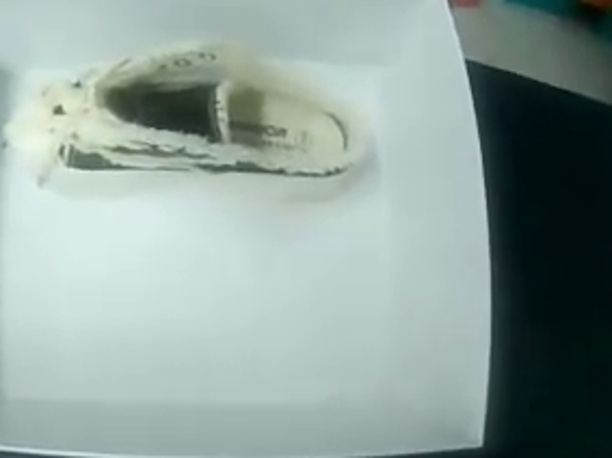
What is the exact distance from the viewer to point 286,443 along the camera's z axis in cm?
21.6

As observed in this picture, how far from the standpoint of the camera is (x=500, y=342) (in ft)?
1.22

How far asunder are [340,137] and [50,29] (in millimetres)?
237

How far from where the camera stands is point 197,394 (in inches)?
12.47

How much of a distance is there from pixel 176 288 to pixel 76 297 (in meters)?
0.08

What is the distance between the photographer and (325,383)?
336 millimetres

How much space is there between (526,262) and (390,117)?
0.588ft

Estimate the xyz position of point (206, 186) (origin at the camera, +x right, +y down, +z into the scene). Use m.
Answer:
(-0.076, -0.034, 0.349)

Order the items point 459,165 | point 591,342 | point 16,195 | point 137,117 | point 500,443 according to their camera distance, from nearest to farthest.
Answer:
point 459,165 < point 137,117 < point 16,195 < point 500,443 < point 591,342

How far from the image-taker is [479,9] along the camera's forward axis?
1.36 meters

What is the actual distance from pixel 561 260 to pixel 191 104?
36.0cm

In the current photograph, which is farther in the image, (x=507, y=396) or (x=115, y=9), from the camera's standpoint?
(x=507, y=396)

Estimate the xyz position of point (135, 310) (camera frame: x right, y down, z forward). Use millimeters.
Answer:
(-127, 59, 321)

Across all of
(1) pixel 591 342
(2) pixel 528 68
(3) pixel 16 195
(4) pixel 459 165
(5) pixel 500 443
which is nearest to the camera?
(4) pixel 459 165

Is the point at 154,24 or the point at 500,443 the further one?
the point at 500,443

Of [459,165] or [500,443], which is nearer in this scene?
[459,165]

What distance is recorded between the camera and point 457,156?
0.26 meters

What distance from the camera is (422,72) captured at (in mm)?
306

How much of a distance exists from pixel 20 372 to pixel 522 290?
43.7 cm

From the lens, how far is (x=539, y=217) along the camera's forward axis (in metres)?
0.41

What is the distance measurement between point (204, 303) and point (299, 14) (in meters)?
0.23

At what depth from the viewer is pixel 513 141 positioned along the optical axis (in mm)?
418

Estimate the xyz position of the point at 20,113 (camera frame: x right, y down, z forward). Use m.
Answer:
(-0.199, -0.095, 0.280)
